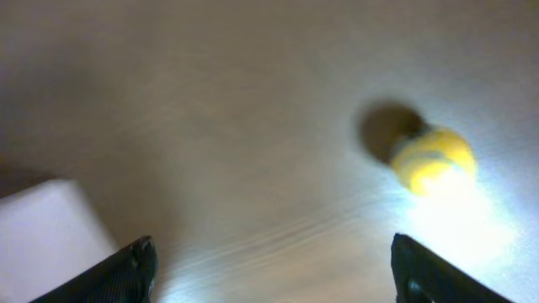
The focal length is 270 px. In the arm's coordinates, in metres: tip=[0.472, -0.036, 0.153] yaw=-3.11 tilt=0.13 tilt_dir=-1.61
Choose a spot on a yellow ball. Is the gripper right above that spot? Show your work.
Yellow ball: at (433, 160)
Going straight down, the gripper lands at: (266, 136)
Gap right in the image ≈ 0.125 m
Gap up in the image ≈ -0.006 m
Image right, in the arm's axes = (cos(yaw), sin(yaw)) = (cos(-3.11), sin(-3.11)) = (-1.000, -0.032)
Image up, in the arm's axes = (-sin(yaw), cos(yaw)) = (0.032, -1.000)
Move = gap right × image right + gap up × image up = 0.125 × (-1.000, -0.032) + (-0.006) × (0.032, -1.000) = (-0.125, 0.002) m
New position = tip + move = (0.472, -0.036) + (-0.125, 0.002) = (0.347, -0.034) m
Length of the move = √((-0.125)² + 0.002²) = 0.125 m
Lined up (within 0.02 m)? 0.125 ≥ 0.02, so no
